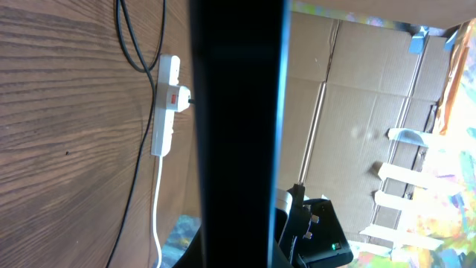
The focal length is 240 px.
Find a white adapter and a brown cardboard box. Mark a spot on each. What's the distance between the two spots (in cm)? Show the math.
White adapter: at (172, 96), depth ≈ 45.7 cm
Brown cardboard box: at (381, 84), depth ≈ 84.4 cm
Gap in the image plane ≈ 63.4 cm
Depth gap = 84.4 − 45.7 = 38.7 cm
Total distance = √(gap in the image plane² + depth gap²) = √(63.4² + 38.7²) = 74.3 cm
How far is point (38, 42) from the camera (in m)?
0.20
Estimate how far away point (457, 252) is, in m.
0.95
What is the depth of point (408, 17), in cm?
71.3
